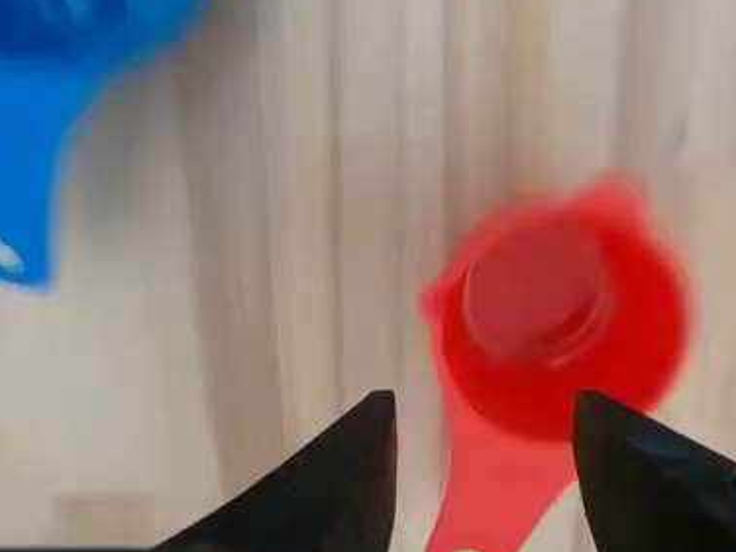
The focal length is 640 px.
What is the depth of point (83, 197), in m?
0.22
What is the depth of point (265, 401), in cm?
24.4
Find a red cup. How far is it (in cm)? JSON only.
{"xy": [552, 303], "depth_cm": 23.6}
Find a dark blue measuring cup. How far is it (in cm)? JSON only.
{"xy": [16, 22], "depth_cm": 17.8}
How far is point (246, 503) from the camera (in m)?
0.07
